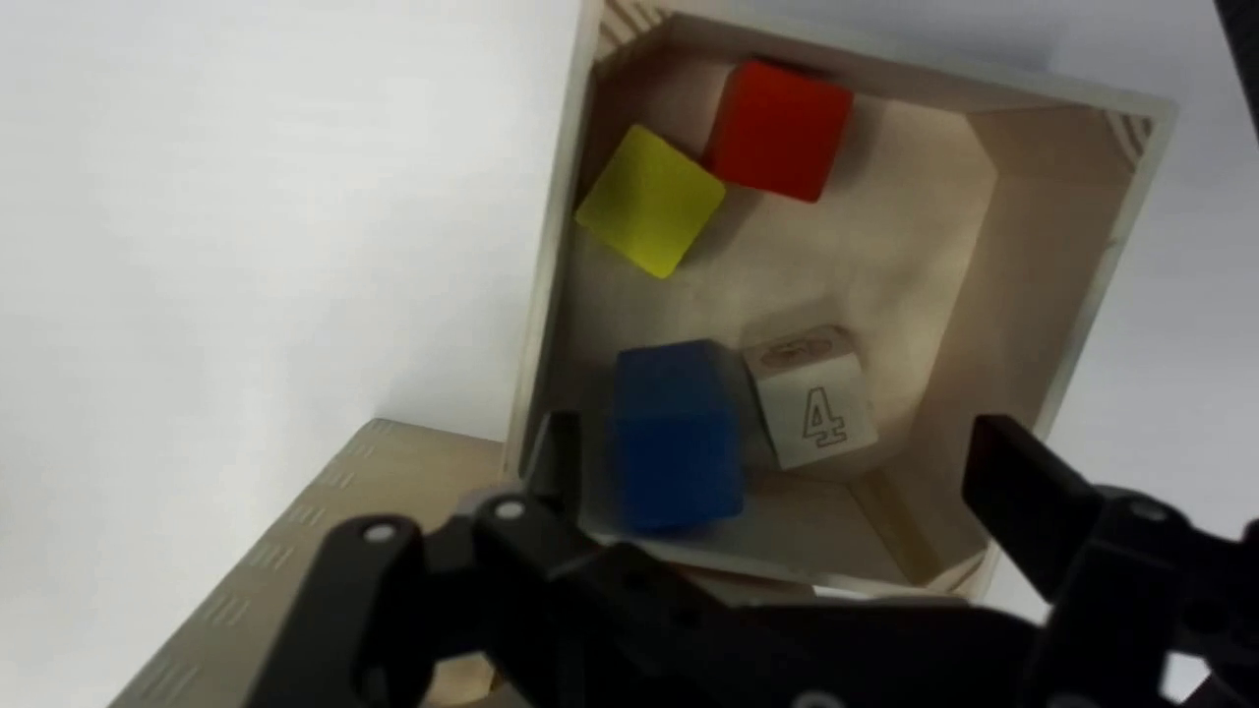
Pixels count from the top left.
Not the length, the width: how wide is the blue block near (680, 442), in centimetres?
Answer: approximately 4 centimetres
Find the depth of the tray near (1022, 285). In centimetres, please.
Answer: approximately 20 centimetres
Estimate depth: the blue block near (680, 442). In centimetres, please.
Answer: approximately 18 centimetres
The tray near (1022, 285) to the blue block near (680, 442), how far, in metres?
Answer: approximately 0.10 metres
